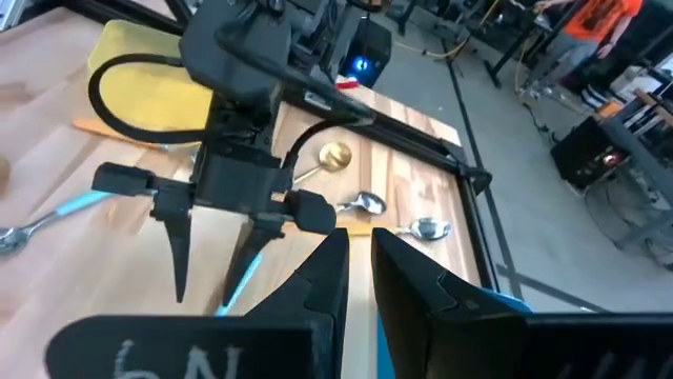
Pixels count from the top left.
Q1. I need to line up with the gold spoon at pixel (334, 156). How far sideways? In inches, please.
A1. left by 0.4 inches

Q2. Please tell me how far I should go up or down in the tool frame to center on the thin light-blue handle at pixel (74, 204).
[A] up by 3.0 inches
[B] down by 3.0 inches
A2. B

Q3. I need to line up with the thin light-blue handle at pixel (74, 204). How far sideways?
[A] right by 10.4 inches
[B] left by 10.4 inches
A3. B

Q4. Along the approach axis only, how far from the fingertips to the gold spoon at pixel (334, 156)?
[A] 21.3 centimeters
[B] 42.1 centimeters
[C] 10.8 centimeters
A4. B

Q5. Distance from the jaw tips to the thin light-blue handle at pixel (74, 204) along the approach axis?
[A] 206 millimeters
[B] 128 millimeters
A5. A

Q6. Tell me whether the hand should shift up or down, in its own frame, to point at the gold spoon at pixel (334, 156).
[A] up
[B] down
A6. B

